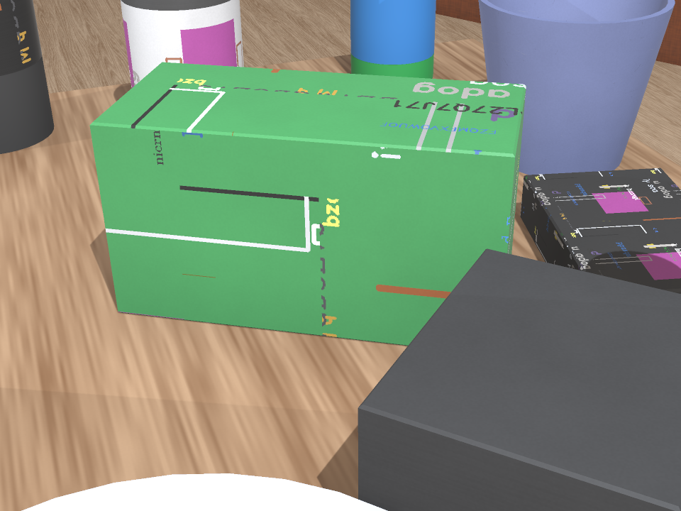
In this image, the depth of point column 452, row 415 is roughly 0.228 m.
In this image, the depth of the box at column 608, row 223 is roughly 0.373 m.
Of point column 486, row 375 and point column 517, row 238, nearest the camera position is point column 486, row 375.
In camera coordinates, the cup at column 574, row 74 has a depth of 0.420 m.
The camera sees point column 526, row 495 at a depth of 0.219 m.
The distance between the camera and point column 642, row 399 comes out to 0.232 m.
